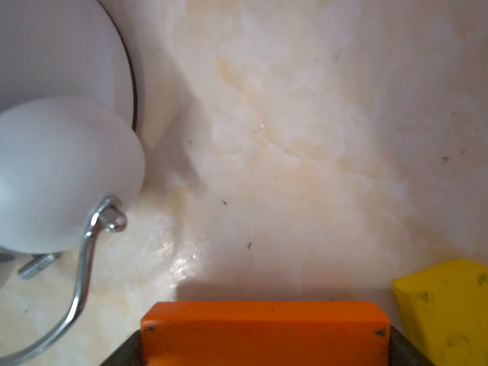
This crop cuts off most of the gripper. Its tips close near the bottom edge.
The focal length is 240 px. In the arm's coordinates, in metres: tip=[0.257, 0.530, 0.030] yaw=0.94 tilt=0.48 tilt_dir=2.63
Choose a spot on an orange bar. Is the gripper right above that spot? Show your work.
Orange bar: pixel (263, 355)
Where the gripper would land: (255, 348)
Error right in the image ≈ 0.003 m
Error up in the image ≈ 0.002 m
Image right, in the arm's axes = (cos(yaw), sin(yaw)) = (cos(0.94), sin(0.94)) = (0.590, 0.808)
Image up, in the arm's axes = (-sin(yaw), cos(yaw)) = (-0.808, 0.590)
Move = error right × image right + error up × image up = 0.003 × (0.590, 0.808) + 0.002 × (-0.808, 0.590) = (0.000, 0.004) m
Goal = tip + move = (0.257, 0.530) + (0.000, 0.004) = (0.257, 0.534) m
Length of the move = √(0.000² + 0.004²) = 0.004 m
Lined up (within 0.02 m)? 0.004 < 0.02, so yes
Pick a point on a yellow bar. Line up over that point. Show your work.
Yellow bar: pixel (456, 333)
Where the gripper would land: (255, 348)
Error right in the image ≈ 0.073 m
Error up in the image ≈ 0.009 m
Image right, in the arm's axes = (cos(yaw), sin(yaw)) = (cos(0.94), sin(0.94)) = (0.590, 0.808)
Image up, in the arm's axes = (-sin(yaw), cos(yaw)) = (-0.808, 0.590)
Move = error right × image right + error up × image up = 0.073 × (0.590, 0.808) + 0.009 × (-0.808, 0.590) = (0.036, 0.064) m
Goal = tip + move = (0.257, 0.530) + (0.036, 0.064) = (0.293, 0.594) m
Length of the move = √(0.036² + 0.064²) = 0.073 m
Lined up before the move (within 0.02 m)? 0.073 ≥ 0.02, so no
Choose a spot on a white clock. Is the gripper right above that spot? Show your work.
White clock: pixel (41, 166)
Where the gripper would land: (255, 348)
Error right in the image ≈ -0.050 m
Error up in the image ≈ 0.060 m
Image right, in the arm's axes = (cos(yaw), sin(yaw)) = (cos(0.94), sin(0.94)) = (0.590, 0.808)
Image up, in the arm's axes = (-sin(yaw), cos(yaw)) = (-0.808, 0.590)
Move = error right × image right + error up × image up = -0.050 × (0.590, 0.808) + 0.060 × (-0.808, 0.590) = (-0.078, -0.005) m
Goal = tip + move = (0.257, 0.530) + (-0.078, -0.005) = (0.179, 0.525) m
Length of the move = √((-0.078)² + (-0.005)²) = 0.078 m
Lined up (within 0.02 m)? 0.078 ≥ 0.02, so no
